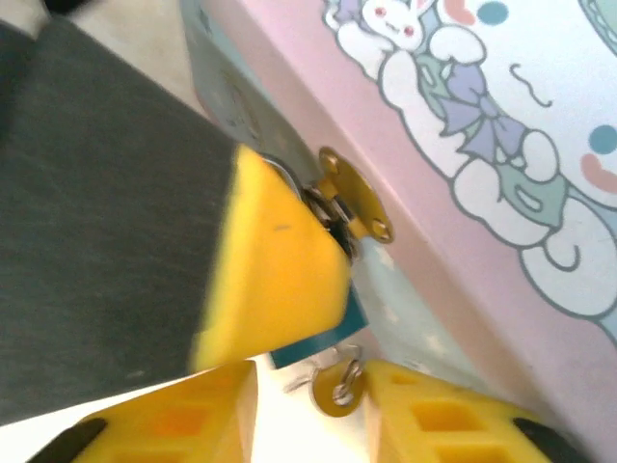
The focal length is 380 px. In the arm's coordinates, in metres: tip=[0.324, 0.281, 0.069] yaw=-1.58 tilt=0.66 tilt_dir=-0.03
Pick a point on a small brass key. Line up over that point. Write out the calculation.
Small brass key: pixel (335, 391)
Spot straight below the gripper: (311, 378)
Gap right in the image ≈ 0.005 m
Gap up in the image ≈ -0.002 m
Image right, in the arm's axes = (cos(yaw), sin(yaw)) = (cos(-1.58), sin(-1.58)) = (-0.009, -1.000)
Image up, in the arm's axes = (-sin(yaw), cos(yaw)) = (1.000, -0.009)
Move = gap right × image right + gap up × image up = 0.005 × (-0.009, -1.000) + (-0.002) × (1.000, -0.009) = (-0.002, -0.005) m
Goal = tip + move = (0.324, 0.281) + (-0.002, -0.005) = (0.322, 0.276) m
Length of the move = √((-0.002)² + (-0.005)²) = 0.005 m
Lined up already (within 0.02 m)? 0.005 < 0.02, so yes
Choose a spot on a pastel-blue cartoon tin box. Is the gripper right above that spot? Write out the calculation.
Pastel-blue cartoon tin box: pixel (463, 193)
Spot straight below the gripper: (311, 378)
Gap right in the image ≈ 0.027 m
Gap up in the image ≈ 0.036 m
Image right, in the arm's axes = (cos(yaw), sin(yaw)) = (cos(-1.58), sin(-1.58)) = (-0.009, -1.000)
Image up, in the arm's axes = (-sin(yaw), cos(yaw)) = (1.000, -0.009)
Move = gap right × image right + gap up × image up = 0.027 × (-0.009, -1.000) + 0.036 × (1.000, -0.009) = (0.036, -0.027) m
Goal = tip + move = (0.324, 0.281) + (0.036, -0.027) = (0.360, 0.254) m
Length of the move = √(0.036² + (-0.027)²) = 0.045 m
Lined up (within 0.02 m)? 0.045 ≥ 0.02, so no
